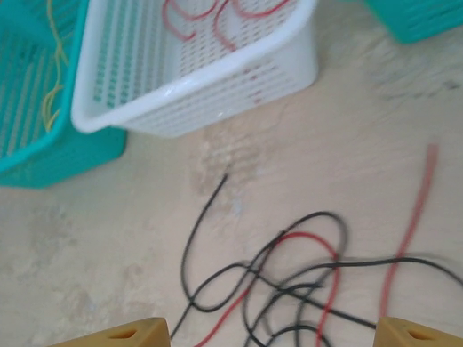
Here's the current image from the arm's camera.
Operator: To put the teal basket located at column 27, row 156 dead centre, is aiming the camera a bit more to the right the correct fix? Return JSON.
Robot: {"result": "no"}
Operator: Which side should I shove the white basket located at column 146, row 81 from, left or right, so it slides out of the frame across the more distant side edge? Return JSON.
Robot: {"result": "left"}
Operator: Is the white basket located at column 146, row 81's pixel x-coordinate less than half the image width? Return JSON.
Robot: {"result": "yes"}
